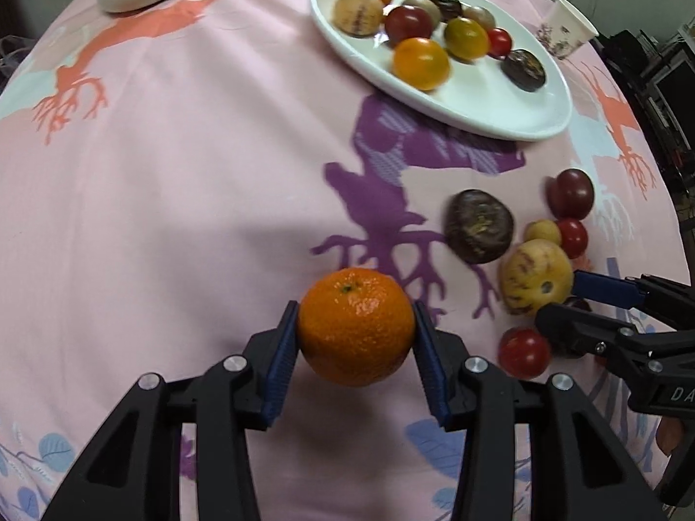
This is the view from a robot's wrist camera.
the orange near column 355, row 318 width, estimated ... 42 mm
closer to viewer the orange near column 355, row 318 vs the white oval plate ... The orange
